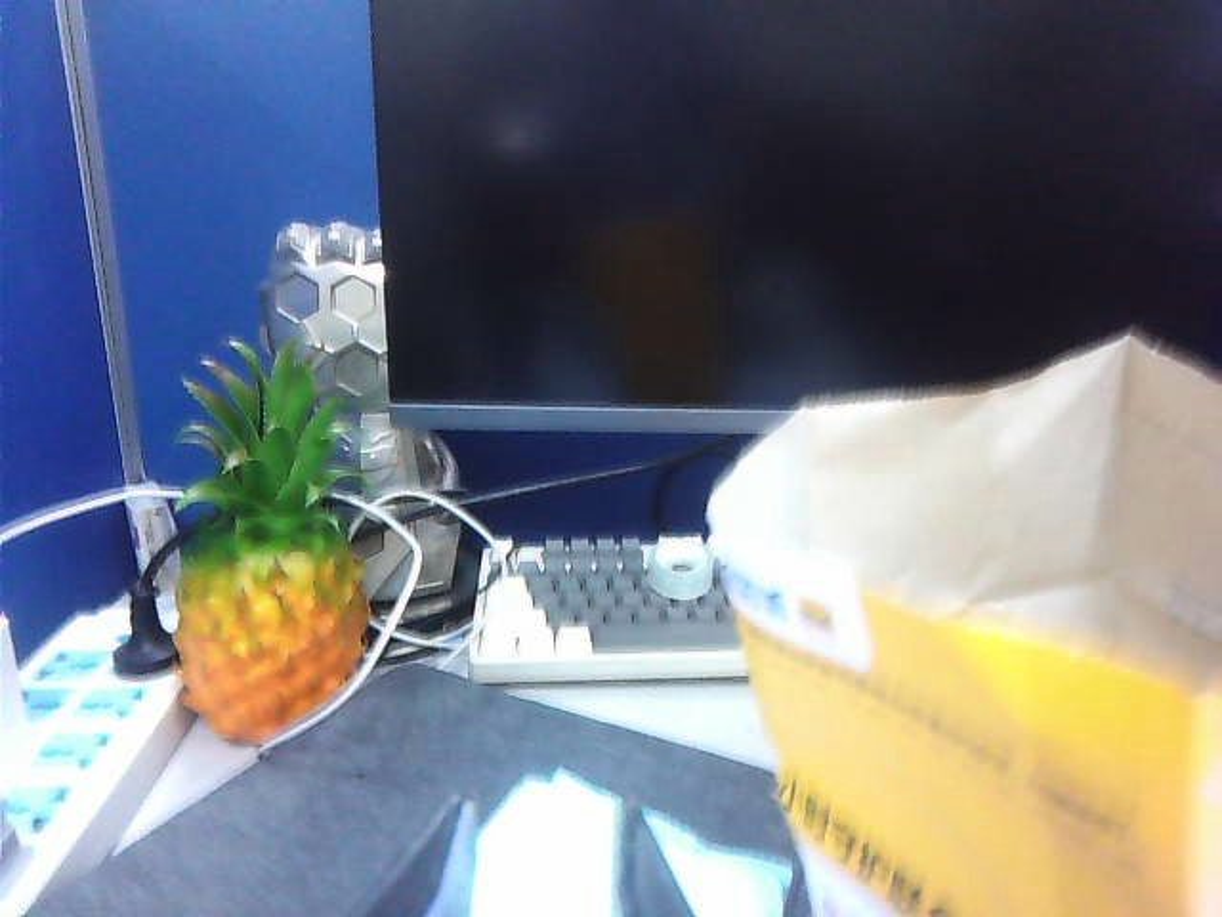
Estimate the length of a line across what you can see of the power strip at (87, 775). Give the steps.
Actual span ≈ 7.3 cm
Opposite edges: (15, 730), (138, 807)
Apparent span = √((138 − 15)² + (807 − 730)²) = 145 px
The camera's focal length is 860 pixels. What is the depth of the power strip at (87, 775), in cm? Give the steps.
Distance = focal length × actual span / apparent span = 860 × 7.3 / 145 = 43.3 cm
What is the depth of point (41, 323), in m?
0.515
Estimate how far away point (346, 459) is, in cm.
56.7
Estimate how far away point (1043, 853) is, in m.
0.128
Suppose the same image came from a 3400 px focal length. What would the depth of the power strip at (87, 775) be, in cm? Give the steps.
Distance = focal length × actual span / apparent span = 3400 × 7.3 / 145 = 171.2 cm
